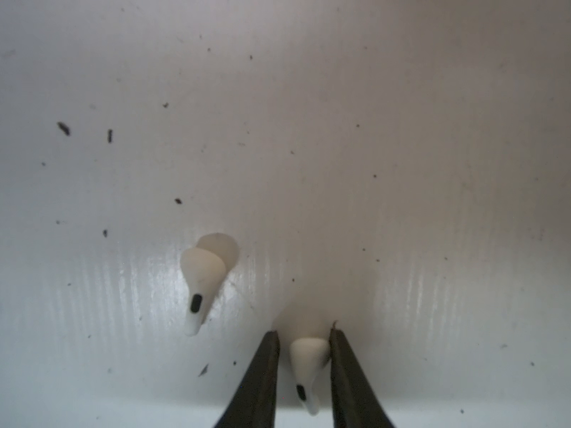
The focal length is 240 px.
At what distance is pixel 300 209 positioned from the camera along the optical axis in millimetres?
90

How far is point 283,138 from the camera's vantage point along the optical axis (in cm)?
8.5

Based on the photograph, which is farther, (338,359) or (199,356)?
(199,356)

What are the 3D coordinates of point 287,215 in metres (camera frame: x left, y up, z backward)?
(-0.001, 0.000, -0.091)

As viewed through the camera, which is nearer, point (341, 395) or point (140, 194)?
point (341, 395)

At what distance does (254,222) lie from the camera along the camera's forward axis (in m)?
0.092

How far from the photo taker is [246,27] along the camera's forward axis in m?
0.080

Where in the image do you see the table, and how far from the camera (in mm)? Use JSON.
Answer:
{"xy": [435, 148], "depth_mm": 83}

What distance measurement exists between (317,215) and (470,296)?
0.068 m

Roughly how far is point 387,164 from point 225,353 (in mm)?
95

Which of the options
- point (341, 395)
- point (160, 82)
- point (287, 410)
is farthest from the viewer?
point (287, 410)

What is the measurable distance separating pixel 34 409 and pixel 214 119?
0.431ft

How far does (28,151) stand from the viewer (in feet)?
0.298

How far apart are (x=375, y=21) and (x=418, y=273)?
3.42 inches

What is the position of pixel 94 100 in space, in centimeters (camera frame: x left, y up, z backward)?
(6.5, 3.6, -8.6)

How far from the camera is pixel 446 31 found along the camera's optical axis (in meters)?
0.077

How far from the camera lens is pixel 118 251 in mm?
95

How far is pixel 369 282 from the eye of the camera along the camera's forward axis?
0.093m
